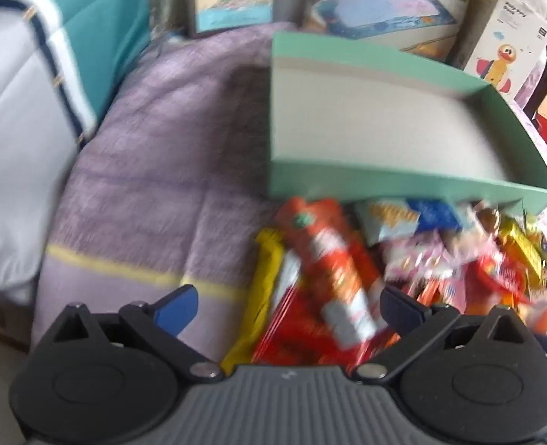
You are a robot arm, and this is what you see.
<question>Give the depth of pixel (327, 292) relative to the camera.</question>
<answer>18.7 centimeters</answer>
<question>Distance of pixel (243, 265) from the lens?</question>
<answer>21.5 centimeters</answer>
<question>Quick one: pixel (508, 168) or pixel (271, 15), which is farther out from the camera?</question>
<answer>pixel (271, 15)</answer>
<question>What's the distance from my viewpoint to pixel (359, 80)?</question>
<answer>35.4 centimeters</answer>
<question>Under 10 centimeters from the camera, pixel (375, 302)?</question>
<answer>no</answer>
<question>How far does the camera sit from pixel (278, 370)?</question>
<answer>6.1 centimeters</answer>
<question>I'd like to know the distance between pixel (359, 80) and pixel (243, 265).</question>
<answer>30.6 centimeters</answer>
